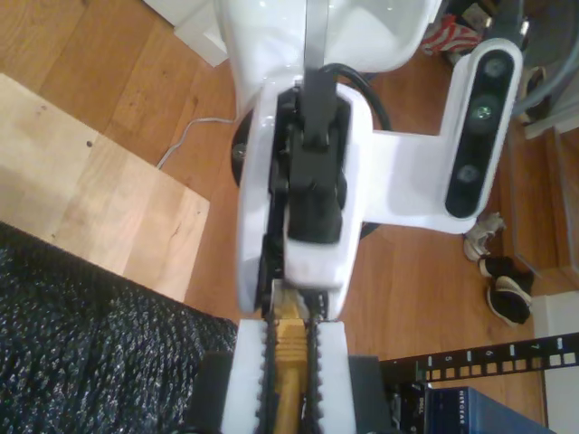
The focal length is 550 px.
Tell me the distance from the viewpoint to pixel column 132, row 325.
51.9 cm.
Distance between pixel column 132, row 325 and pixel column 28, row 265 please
10.8 cm.
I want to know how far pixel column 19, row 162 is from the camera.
59.9 cm.
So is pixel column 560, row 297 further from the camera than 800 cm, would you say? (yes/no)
No.
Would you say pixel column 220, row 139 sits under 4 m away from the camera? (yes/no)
Yes.
